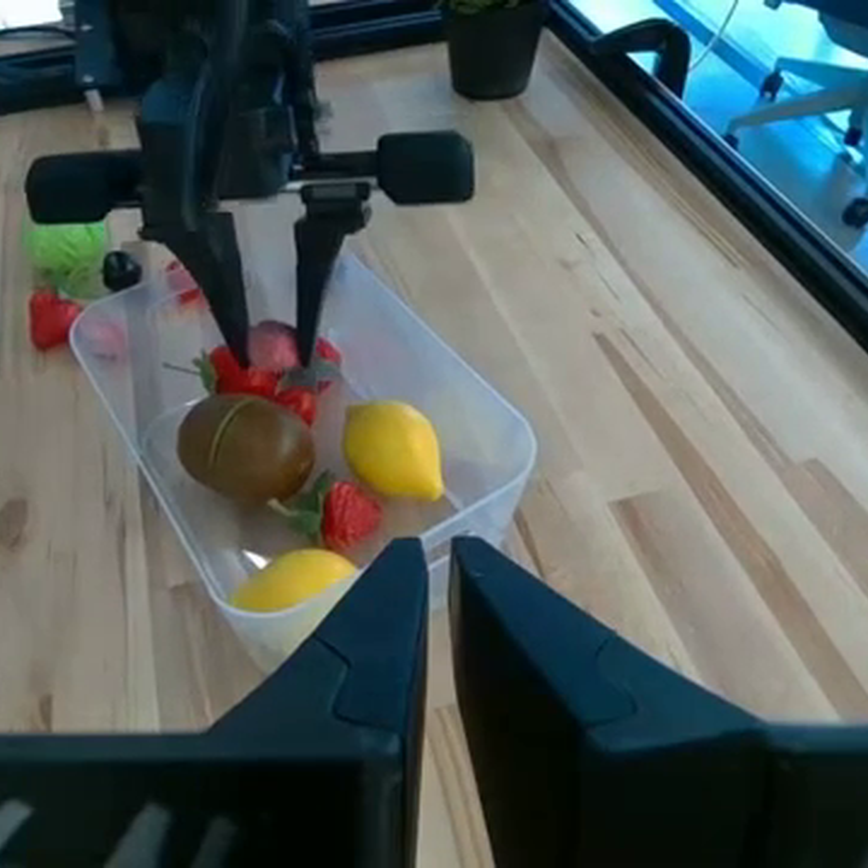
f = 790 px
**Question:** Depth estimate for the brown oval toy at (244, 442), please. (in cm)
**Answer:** 35.5 cm

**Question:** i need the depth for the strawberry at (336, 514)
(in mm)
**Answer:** 339 mm

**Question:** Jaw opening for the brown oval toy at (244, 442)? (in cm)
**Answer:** 6.2 cm

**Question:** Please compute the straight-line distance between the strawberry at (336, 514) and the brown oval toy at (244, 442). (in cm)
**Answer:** 5.4 cm

